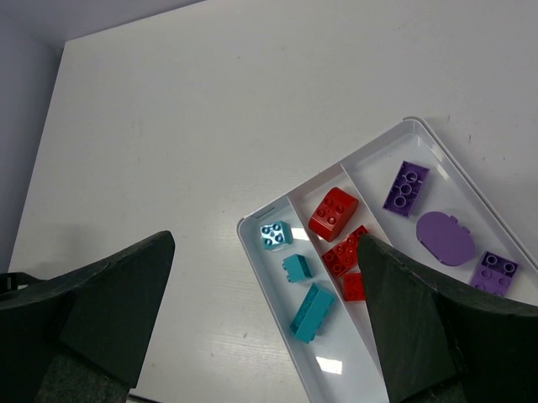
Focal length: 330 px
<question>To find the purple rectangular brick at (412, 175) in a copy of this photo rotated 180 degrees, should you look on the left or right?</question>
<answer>left</answer>
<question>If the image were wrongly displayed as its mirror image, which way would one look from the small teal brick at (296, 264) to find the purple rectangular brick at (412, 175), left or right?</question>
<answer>left</answer>
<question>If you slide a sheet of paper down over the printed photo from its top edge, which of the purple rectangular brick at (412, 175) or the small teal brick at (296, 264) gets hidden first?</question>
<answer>the purple rectangular brick</answer>
